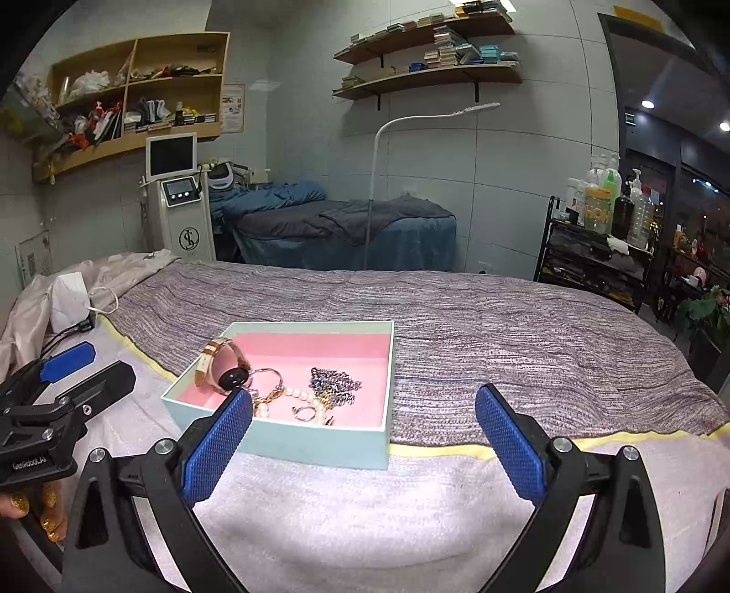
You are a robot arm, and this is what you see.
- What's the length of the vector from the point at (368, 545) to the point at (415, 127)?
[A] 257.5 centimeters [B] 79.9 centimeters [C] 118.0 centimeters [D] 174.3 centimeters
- [D] 174.3 centimeters
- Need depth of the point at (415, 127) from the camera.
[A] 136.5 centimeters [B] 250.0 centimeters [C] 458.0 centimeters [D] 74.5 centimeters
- [A] 136.5 centimeters
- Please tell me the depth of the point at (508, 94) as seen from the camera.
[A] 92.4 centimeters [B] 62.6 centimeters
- [A] 92.4 centimeters
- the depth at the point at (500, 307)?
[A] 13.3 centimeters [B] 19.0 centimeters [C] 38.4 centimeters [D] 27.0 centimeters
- [C] 38.4 centimeters
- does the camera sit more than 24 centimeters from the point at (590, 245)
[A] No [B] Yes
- [B] Yes
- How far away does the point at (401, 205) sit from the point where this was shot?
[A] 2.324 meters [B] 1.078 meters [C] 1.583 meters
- [B] 1.078 meters
